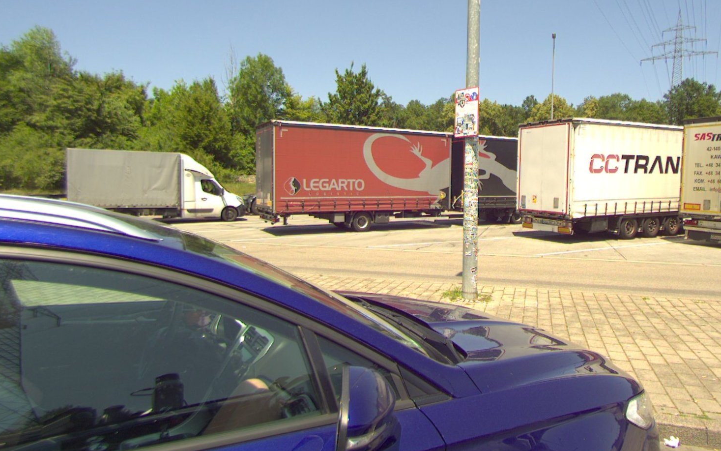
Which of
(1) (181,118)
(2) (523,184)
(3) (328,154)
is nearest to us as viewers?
(2) (523,184)

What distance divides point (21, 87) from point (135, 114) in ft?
41.9

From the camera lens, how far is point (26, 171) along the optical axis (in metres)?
30.1

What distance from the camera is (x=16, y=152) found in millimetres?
36234

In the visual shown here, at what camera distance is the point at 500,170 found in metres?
22.0

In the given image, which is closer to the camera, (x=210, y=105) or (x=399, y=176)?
(x=399, y=176)

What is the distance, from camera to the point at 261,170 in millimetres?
17979

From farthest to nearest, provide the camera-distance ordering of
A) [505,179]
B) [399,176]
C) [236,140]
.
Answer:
[236,140]
[505,179]
[399,176]

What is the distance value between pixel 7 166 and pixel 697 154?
34.6 meters

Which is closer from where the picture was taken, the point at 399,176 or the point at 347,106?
the point at 399,176

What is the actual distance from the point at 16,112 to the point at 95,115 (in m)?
12.6

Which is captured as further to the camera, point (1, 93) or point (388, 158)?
point (1, 93)

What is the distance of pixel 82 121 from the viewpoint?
37933mm

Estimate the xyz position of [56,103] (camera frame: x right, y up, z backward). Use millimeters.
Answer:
(-22794, 8888, -38569)

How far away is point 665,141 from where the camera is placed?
56.5 feet

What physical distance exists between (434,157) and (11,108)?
130 feet

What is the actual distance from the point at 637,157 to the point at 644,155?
458mm

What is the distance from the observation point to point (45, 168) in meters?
30.3

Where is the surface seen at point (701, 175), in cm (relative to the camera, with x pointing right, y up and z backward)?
(1105, 154, -1467)

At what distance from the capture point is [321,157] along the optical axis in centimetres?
1831

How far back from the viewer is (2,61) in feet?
153

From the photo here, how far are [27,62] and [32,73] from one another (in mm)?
1582

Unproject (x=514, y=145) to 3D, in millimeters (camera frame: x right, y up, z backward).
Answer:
(5706, 2835, -17326)
